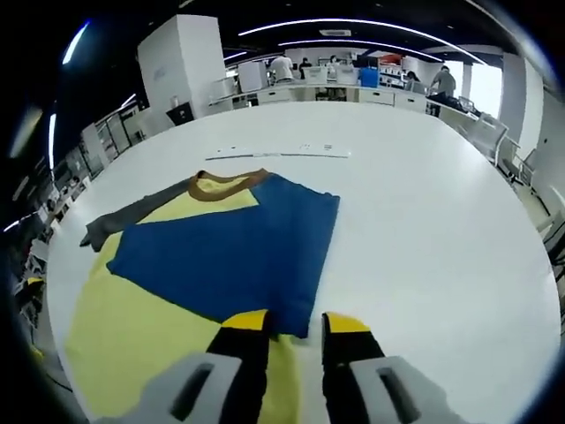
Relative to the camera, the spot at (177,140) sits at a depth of 58.5 cm.
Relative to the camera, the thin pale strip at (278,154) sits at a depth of 31.9 cm.
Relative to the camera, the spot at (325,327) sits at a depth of 8.6 cm.
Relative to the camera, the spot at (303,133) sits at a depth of 38.8 cm.
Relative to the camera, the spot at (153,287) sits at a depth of 14.6 cm.
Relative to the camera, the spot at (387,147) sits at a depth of 31.3 cm.
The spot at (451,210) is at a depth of 17.9 cm.
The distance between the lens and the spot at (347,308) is 12.6 cm.
